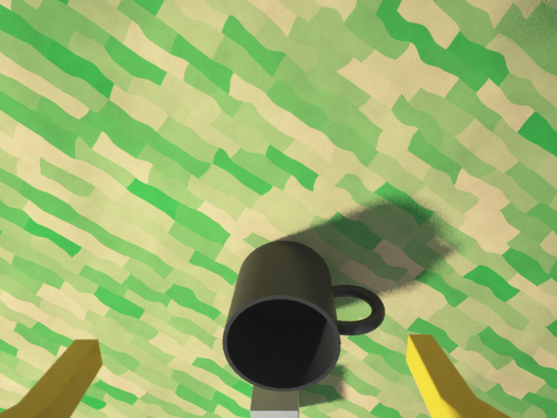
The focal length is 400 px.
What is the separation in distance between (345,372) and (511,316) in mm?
158

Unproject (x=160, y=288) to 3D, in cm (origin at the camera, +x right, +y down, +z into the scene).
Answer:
(-10.6, 7.2, 36.2)

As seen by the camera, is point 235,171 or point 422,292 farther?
point 422,292

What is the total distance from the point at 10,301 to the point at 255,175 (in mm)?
263

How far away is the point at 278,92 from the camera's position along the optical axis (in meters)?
0.296

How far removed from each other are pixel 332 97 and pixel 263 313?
196mm

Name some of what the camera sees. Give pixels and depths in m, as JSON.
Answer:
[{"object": "mug", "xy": [288, 327], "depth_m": 0.355}, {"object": "cube", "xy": [274, 404], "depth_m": 0.359}]

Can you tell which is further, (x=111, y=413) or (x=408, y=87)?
(x=111, y=413)

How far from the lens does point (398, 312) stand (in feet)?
1.183

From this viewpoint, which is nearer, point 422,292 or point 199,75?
point 199,75

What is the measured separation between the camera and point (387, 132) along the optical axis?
30.4 cm

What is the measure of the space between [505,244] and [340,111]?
0.178 metres

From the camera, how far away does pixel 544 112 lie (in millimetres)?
294

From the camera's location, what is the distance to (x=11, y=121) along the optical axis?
1.024 feet

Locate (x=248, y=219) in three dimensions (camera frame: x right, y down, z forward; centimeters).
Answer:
(-2.5, 0.9, 33.4)

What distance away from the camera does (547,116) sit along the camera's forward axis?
295 mm

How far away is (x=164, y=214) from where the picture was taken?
33.5 cm

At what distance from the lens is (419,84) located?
29.0cm
